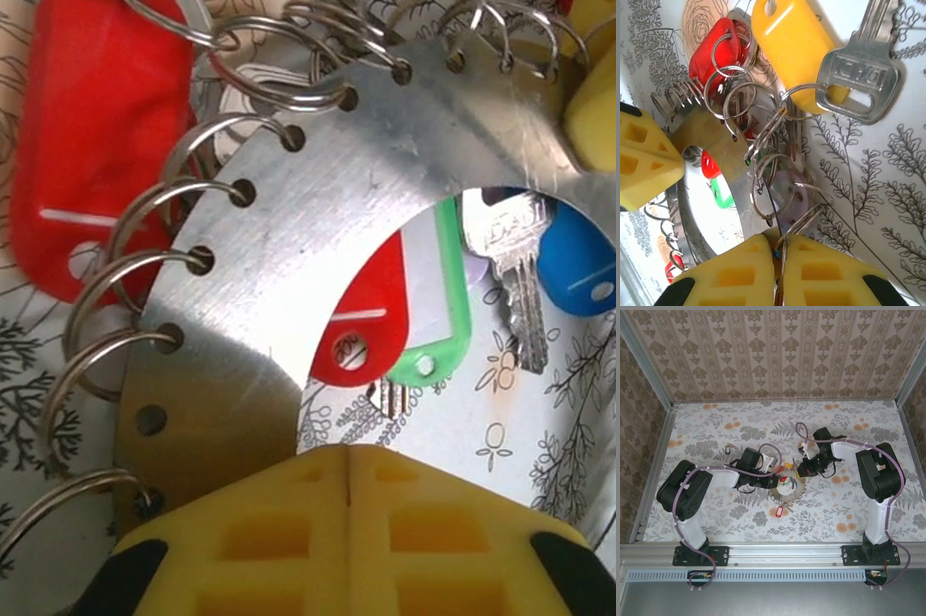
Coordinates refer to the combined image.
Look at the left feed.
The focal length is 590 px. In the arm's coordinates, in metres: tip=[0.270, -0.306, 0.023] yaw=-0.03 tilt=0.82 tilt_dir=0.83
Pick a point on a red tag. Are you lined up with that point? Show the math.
Red tag: at (99, 121)
Where the gripper would land if it went straight down: (314, 460)
Offset right in the image ≈ -0.040 m
Offset up in the image ≈ 0.052 m
Image right, in the arm's axes = (cos(yaw), sin(yaw)) = (cos(-0.03), sin(-0.03)) = (1.000, -0.030)
Image up, in the arm's axes = (-sin(yaw), cos(yaw)) = (0.030, 1.000)
Move = offset right · image right + offset up · image up = -0.040 · (1.000, -0.030) + 0.052 · (0.030, 1.000) = (-0.038, 0.053) m
Target = tip + move = (0.270, -0.306) + (-0.038, 0.053) = (0.232, -0.253) m
Length of the move = √((-0.038)² + 0.053²) = 0.065 m
Lined up (within 0.02 m)? 0.065 ≥ 0.02, so no
